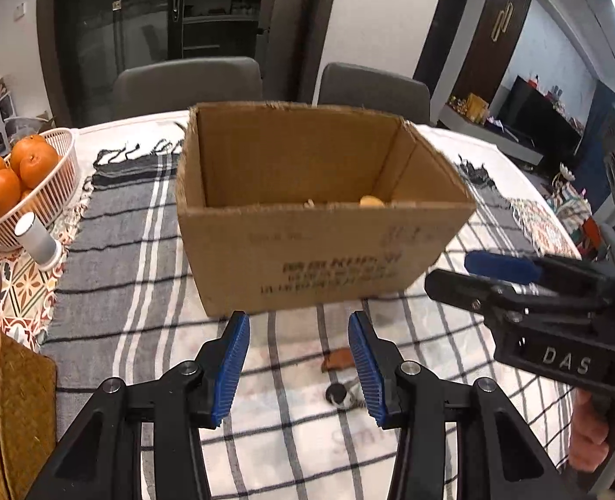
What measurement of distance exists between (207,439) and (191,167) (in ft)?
0.757

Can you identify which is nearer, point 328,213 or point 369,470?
point 328,213

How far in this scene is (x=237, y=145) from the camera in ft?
0.844

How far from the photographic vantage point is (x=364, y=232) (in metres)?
0.182

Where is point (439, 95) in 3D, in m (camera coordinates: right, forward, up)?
(1.467, 2.339, 1.698)

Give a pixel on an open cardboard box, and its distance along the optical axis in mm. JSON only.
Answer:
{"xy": [324, 233], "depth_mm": 174}

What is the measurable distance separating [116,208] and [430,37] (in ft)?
10.409

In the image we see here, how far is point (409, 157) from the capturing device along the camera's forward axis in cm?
27.7

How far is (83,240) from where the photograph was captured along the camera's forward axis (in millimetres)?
264

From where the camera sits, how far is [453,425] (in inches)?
8.48

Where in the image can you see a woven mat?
(10, 412)

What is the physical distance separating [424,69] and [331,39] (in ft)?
6.348

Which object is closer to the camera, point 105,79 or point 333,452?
point 333,452

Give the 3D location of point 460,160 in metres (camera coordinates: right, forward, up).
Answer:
(0.400, 0.591, 0.233)

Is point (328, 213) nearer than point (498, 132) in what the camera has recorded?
Yes

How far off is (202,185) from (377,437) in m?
0.318

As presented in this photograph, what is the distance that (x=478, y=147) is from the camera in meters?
0.706

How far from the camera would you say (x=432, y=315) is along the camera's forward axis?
0.297 meters

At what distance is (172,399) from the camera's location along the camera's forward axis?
0.060 m

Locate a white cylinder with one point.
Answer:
(38, 239)
